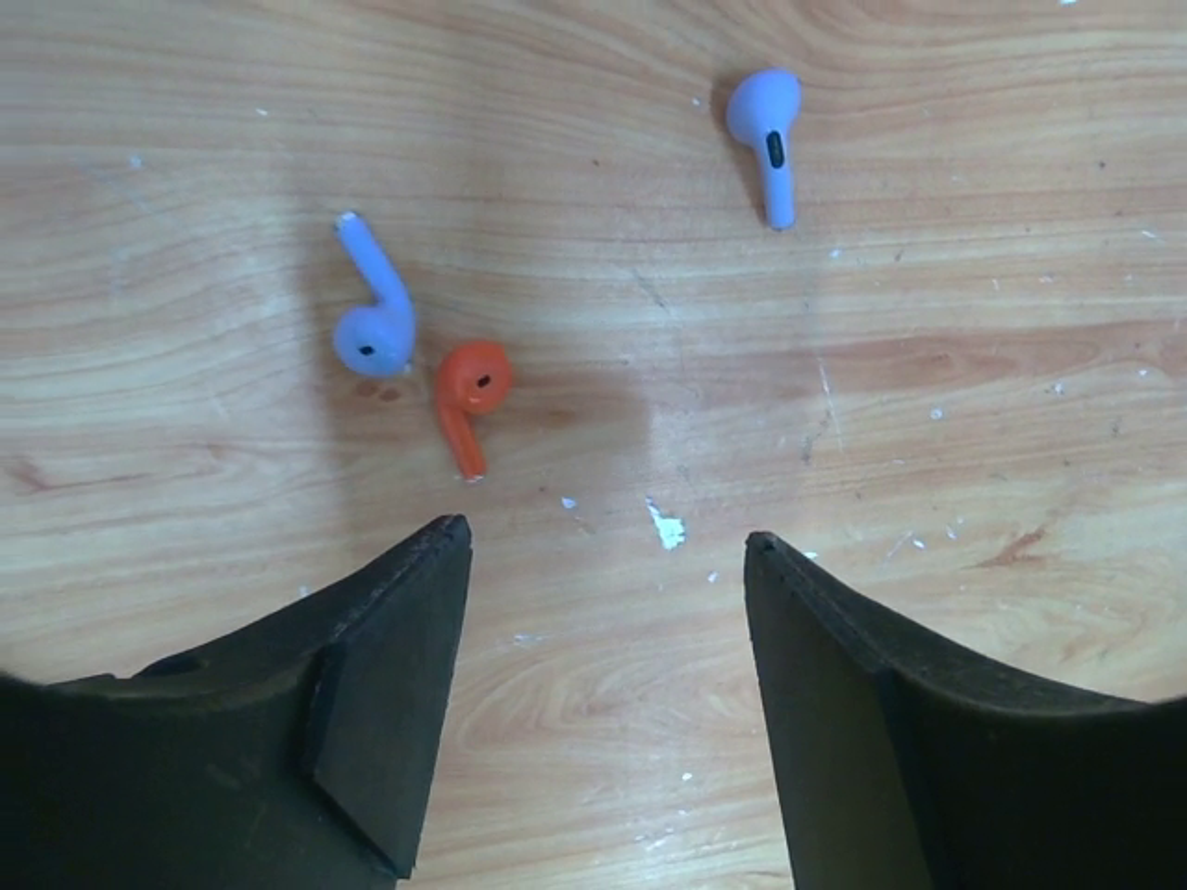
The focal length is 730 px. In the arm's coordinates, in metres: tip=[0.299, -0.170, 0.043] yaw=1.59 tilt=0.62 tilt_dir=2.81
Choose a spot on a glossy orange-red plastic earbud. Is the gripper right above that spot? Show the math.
Glossy orange-red plastic earbud: pixel (475, 371)
Going straight down, the gripper lands at: (572, 487)
Error right in the image ≈ -0.023 m
Error up in the image ≈ 0.032 m
Image right, in the arm's axes = (cos(yaw), sin(yaw)) = (cos(1.59), sin(1.59)) = (-0.019, 1.000)
Image up, in the arm's axes = (-sin(yaw), cos(yaw)) = (-1.000, -0.019)
Move = error right × image right + error up × image up = -0.023 × (-0.019, 1.000) + 0.032 × (-1.000, -0.019) = (-0.032, -0.024) m
New position = tip + move = (0.299, -0.170) + (-0.032, -0.024) = (0.267, -0.194) m
Distance to move = √((-0.032)² + (-0.024)²) = 0.040 m
Lined up (within 0.02 m)? 0.040 ≥ 0.02, so no
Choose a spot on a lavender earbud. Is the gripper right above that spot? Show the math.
Lavender earbud: pixel (765, 102)
Going straight down, the gripper lands at: (572, 487)
Error right in the image ≈ 0.038 m
Error up in the image ≈ 0.087 m
Image right, in the arm's axes = (cos(yaw), sin(yaw)) = (cos(1.59), sin(1.59)) = (-0.019, 1.000)
Image up, in the arm's axes = (-sin(yaw), cos(yaw)) = (-1.000, -0.019)
Move = error right × image right + error up × image up = 0.038 × (-0.019, 1.000) + 0.087 × (-1.000, -0.019) = (-0.088, 0.036) m
New position = tip + move = (0.299, -0.170) + (-0.088, 0.036) = (0.211, -0.134) m
Distance to move = √((-0.088)² + 0.036²) = 0.095 m
Lined up (within 0.02 m)? 0.095 ≥ 0.02, so no
